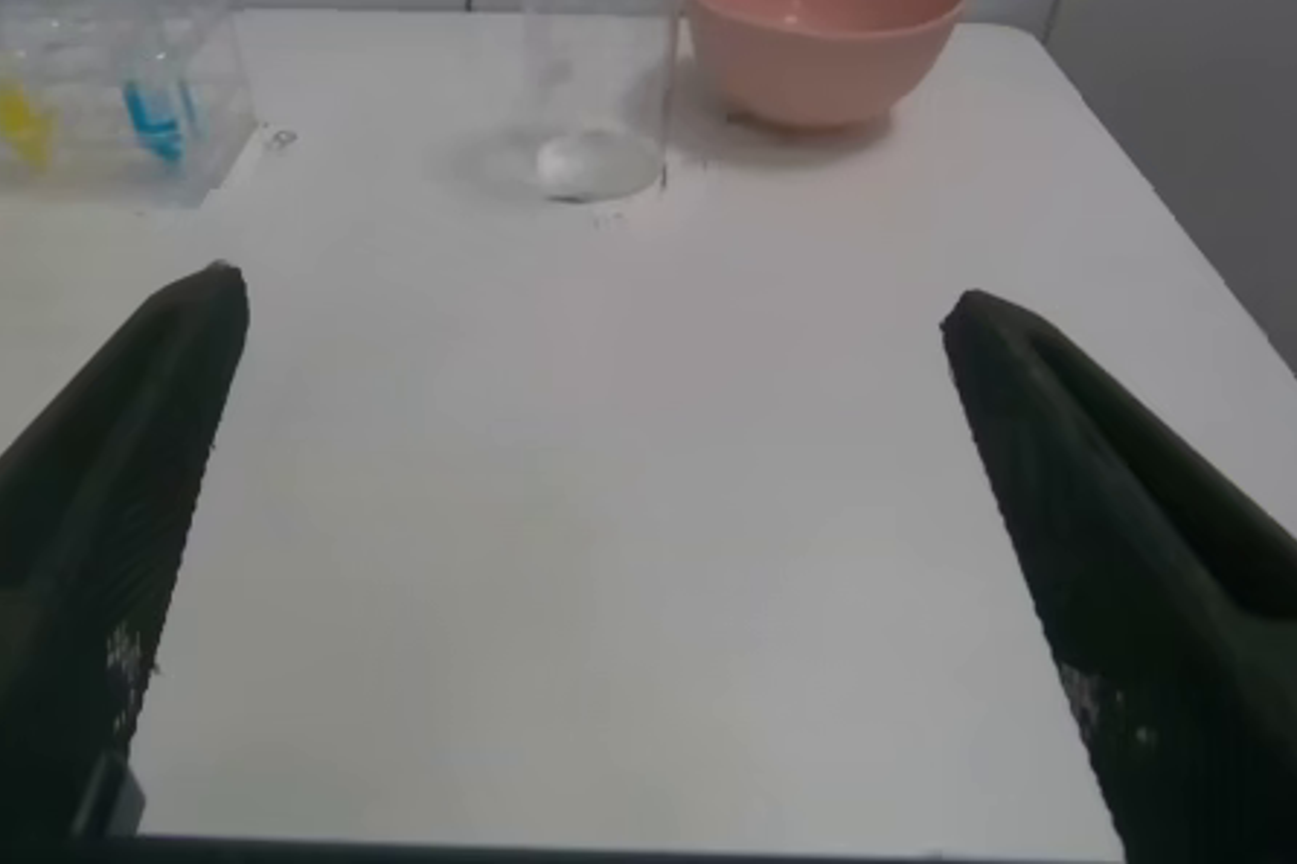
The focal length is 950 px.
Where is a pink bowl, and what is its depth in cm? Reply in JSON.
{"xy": [809, 62], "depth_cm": 46.8}
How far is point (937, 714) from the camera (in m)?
0.274
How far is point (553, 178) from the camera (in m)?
0.499
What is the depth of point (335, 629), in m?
0.300
